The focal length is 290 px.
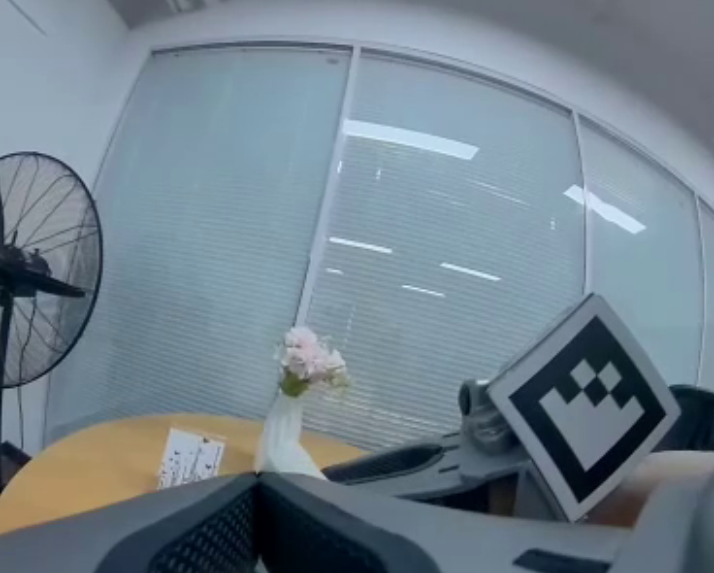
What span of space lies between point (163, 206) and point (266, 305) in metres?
0.639

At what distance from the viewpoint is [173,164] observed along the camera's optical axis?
108.8 cm

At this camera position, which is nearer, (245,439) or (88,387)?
(245,439)

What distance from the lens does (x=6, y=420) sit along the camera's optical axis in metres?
0.617

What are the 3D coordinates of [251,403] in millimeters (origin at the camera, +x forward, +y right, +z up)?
(956, -368, -425)

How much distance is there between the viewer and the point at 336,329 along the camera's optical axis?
1.035 meters

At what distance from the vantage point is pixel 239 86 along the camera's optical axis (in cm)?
118.7

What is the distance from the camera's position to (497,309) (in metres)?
1.117

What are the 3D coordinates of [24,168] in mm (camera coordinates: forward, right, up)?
(526, -1014, 441)

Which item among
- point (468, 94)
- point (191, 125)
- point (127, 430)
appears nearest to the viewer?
point (127, 430)

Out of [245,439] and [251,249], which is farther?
[251,249]

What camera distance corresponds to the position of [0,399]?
479 mm

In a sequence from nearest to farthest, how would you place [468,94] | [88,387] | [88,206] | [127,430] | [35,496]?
1. [35,496]
2. [127,430]
3. [88,206]
4. [88,387]
5. [468,94]

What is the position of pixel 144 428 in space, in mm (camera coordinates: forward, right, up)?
(532, -501, -348)

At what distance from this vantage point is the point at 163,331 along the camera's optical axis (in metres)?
0.962

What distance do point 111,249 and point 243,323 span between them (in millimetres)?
724

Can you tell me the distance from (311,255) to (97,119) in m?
1.329

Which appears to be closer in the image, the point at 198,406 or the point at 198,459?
the point at 198,459

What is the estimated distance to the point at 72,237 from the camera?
61.8cm

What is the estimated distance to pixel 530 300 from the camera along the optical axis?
1142 mm

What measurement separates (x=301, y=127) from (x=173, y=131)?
606 millimetres

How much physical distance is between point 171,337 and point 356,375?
2.372ft

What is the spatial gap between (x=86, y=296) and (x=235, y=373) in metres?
0.580
